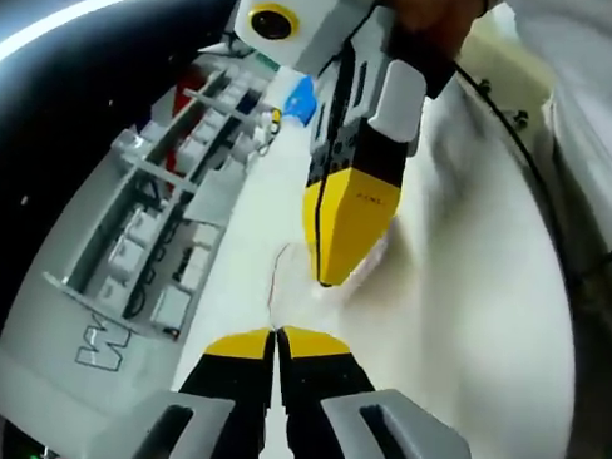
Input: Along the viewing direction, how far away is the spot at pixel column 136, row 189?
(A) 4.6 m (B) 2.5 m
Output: (B)
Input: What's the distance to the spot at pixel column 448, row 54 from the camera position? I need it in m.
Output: 0.1 m
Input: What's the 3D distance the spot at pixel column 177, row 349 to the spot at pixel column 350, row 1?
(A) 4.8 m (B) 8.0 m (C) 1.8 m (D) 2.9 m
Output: (D)
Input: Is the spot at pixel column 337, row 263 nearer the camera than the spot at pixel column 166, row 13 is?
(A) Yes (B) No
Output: (A)
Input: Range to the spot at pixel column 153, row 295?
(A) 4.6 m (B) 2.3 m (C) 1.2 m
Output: (B)
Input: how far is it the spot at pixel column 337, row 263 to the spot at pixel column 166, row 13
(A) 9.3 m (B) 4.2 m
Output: (B)
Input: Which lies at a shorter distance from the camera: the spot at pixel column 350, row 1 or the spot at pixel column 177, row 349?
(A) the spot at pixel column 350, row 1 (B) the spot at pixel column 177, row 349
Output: (A)
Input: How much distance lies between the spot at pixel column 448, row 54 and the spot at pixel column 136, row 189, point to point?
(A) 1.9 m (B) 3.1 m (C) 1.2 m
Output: (B)
